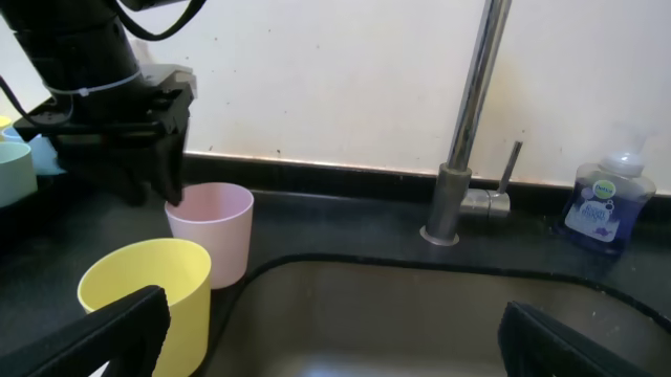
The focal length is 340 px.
Comparing the faucet with the yellow cup at (166,262), the object closer to the gripper's fingertips is the yellow cup.
Of the soap bottle and the pink cup at (222,221), the object located farther from the end-effector's fingertips is the soap bottle.
The photo shows the white cup at (17,173), relative to the faucet, on the left.
In this shot, the vertical image direction of the white cup at (17,173) with respect to the yellow cup at (166,262) is up.
